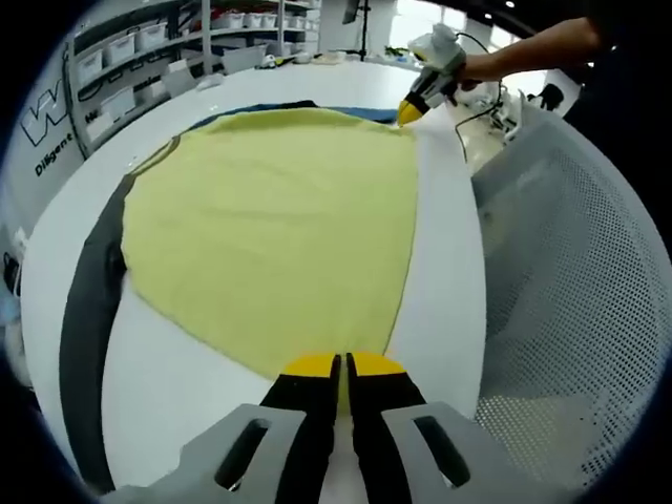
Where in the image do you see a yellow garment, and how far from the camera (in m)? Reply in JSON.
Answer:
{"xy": [273, 221], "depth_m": 0.184}

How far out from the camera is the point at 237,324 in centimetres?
12.8

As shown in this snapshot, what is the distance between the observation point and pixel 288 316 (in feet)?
0.446

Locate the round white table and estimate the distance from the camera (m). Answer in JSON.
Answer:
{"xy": [446, 284], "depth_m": 0.158}

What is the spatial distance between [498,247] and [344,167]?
0.615 feet

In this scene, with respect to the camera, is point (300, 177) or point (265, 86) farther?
point (265, 86)

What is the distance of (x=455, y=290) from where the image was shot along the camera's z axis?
155 millimetres

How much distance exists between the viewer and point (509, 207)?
0.194m

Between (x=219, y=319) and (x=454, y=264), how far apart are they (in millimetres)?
184

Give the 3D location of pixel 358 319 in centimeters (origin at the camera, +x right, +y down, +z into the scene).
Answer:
(1.1, 4.4, 13.8)

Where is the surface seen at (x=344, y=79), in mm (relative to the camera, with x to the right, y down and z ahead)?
(15, -623, 634)

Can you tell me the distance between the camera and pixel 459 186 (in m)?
0.242

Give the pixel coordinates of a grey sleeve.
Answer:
(89,315)

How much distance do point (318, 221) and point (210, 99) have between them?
0.679 meters

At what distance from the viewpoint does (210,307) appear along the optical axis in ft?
0.437

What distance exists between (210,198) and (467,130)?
371.9 cm

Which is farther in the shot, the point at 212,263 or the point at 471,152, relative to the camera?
the point at 471,152

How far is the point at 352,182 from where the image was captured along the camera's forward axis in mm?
223

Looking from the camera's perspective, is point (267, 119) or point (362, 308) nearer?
point (362, 308)

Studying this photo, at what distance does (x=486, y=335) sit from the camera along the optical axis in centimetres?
13.8
